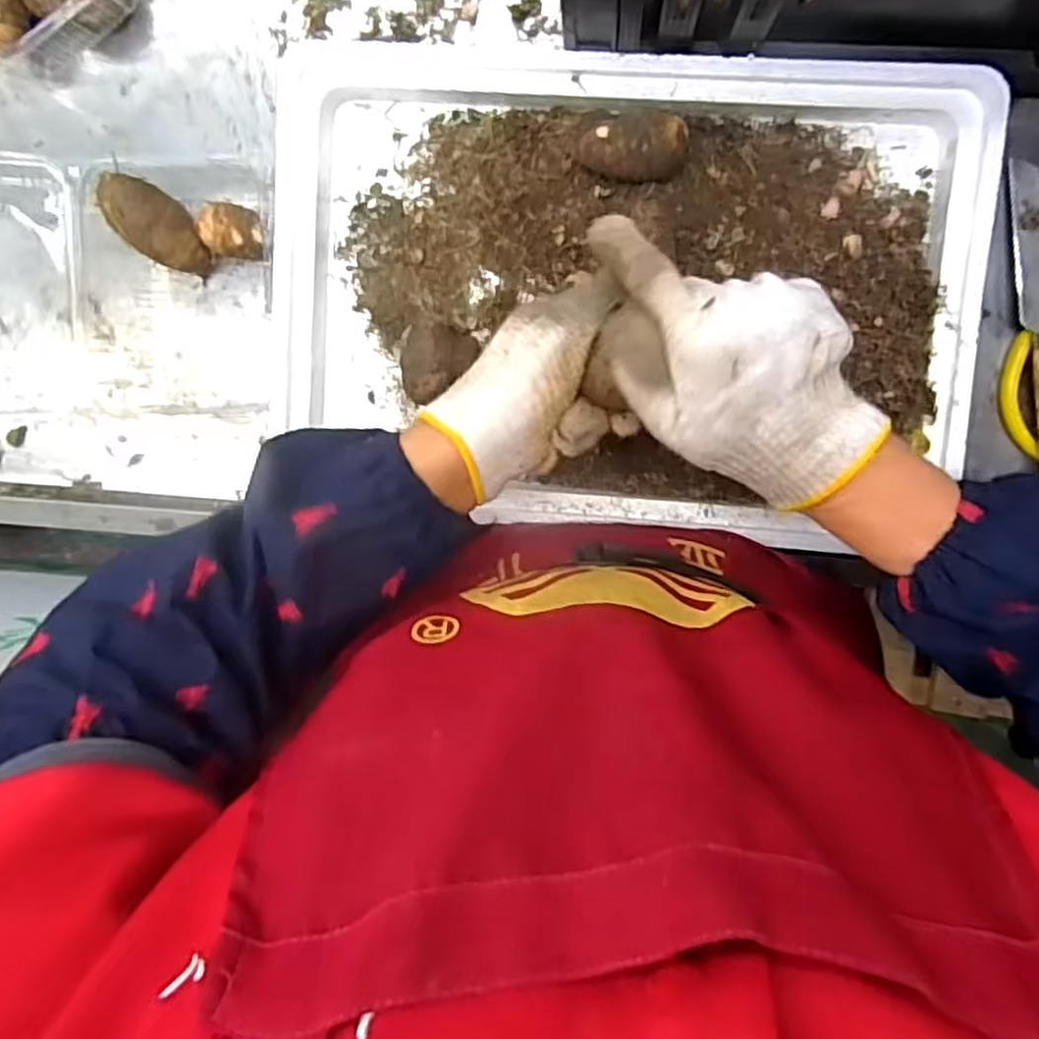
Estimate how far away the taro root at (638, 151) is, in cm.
44.6
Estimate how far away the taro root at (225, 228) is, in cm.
49.2
